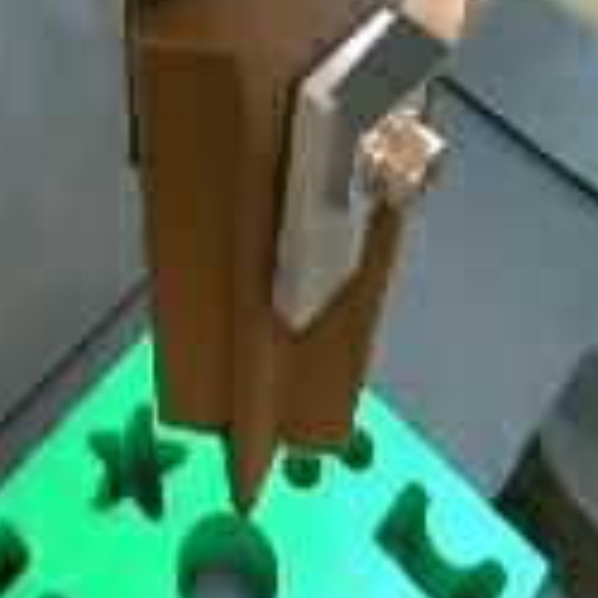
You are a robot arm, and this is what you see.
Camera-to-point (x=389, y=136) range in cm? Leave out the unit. 11.4
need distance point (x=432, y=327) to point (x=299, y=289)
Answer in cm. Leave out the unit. 41.4
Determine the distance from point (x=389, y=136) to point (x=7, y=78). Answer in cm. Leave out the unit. 38.9
